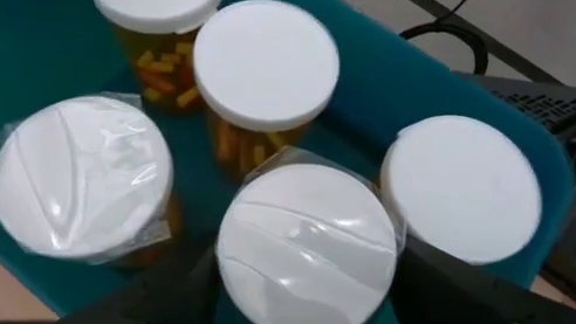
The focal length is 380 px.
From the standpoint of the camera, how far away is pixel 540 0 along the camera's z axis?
151.7 centimetres

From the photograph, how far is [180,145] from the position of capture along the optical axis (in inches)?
6.79

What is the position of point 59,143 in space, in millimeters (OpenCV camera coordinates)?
(-61, -5, 96)

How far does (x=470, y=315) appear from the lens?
0.068 metres

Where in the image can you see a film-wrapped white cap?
(306, 247)

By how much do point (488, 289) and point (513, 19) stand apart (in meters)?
1.684

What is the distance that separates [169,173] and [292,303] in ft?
0.149

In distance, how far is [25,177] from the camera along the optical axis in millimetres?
92

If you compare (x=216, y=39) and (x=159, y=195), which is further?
(x=216, y=39)

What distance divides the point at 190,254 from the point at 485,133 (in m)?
0.092

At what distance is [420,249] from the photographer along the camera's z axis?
0.090 meters

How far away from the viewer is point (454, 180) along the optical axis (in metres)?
0.110

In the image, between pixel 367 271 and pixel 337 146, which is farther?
pixel 337 146

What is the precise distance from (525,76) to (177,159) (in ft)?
4.893

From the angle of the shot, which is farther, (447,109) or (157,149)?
(447,109)

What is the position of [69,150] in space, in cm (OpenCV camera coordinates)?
(-5.8, -0.3, 9.6)

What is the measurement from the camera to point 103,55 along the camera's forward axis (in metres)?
0.169

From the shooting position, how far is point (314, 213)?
0.286 ft
